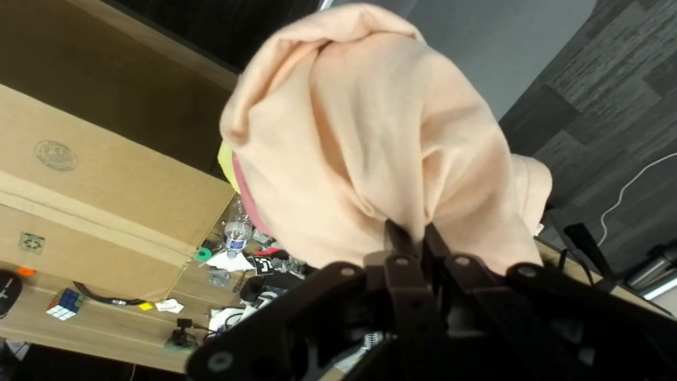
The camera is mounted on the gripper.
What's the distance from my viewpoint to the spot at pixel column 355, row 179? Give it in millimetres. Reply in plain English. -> Looking through the camera, the spot at pixel column 355, row 179 is about 159 millimetres away.
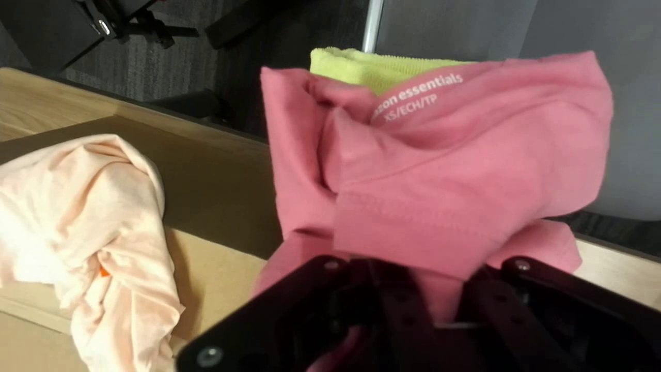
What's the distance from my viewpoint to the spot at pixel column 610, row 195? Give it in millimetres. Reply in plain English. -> Looking through the camera, the spot at pixel column 610, row 195 is about 712 millimetres away.
